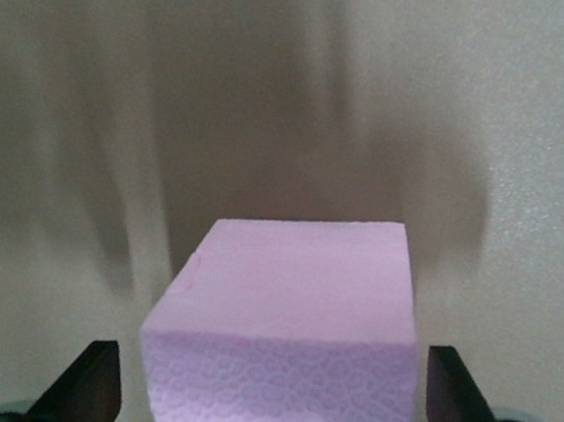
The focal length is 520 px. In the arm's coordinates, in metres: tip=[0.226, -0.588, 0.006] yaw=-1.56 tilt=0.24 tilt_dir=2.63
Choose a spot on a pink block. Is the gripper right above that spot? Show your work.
Pink block: pixel (284, 366)
Spot straight below the gripper: (282, 343)
Error right in the picture ≈ 0.011 m
Error up in the picture ≈ 0.039 m (measured in the arm's xy plane; from this camera angle, the point appears below the landing spot)
Picture right, in the arm's axes = (cos(yaw), sin(yaw)) = (cos(-1.56), sin(-1.56)) = (0.011, -1.000)
Picture up, in the arm's axes = (-sin(yaw), cos(yaw)) = (1.000, 0.011)
Move = error right × picture right + error up × picture up = 0.011 × (0.011, -1.000) + 0.039 × (1.000, 0.011) = (0.039, -0.011) m
New position = tip + move = (0.226, -0.588) + (0.039, -0.011) = (0.265, -0.599) m
Length of the move = √(0.039² + (-0.011)²) = 0.041 m
Lined up (within 0.02 m)? 0.041 ≥ 0.02, so no
